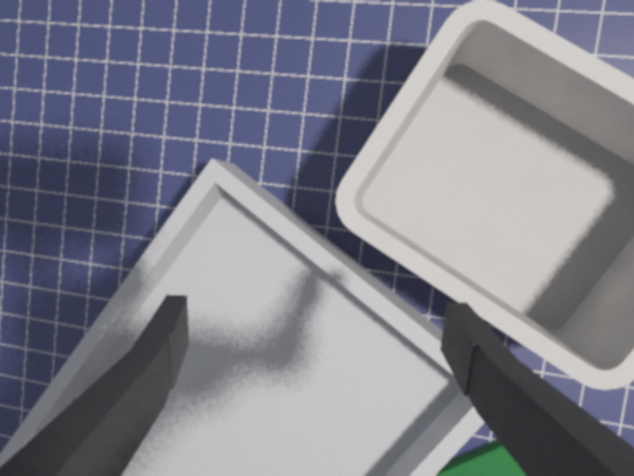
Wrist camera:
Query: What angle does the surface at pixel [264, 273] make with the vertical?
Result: 90 degrees
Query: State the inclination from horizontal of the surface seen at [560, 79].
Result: 90 degrees
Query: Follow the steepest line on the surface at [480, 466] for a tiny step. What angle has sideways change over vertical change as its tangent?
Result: 89 degrees
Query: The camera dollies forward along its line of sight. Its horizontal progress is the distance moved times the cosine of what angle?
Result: 81 degrees
